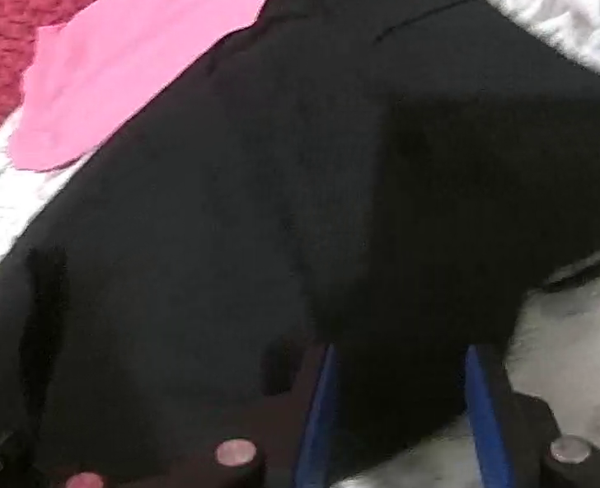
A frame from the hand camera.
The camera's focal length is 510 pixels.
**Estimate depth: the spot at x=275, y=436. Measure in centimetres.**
Somewhere near 8.5 cm.

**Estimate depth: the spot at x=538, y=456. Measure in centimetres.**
Somewhere near 7.2 cm.

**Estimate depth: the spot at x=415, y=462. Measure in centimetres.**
Somewhere near 15.9 cm.

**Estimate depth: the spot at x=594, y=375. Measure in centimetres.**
Somewhere near 15.3 cm.

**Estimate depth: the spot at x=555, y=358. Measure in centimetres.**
Somewhere near 16.4 cm.

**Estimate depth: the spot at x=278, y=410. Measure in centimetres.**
Somewhere near 9.1 cm.

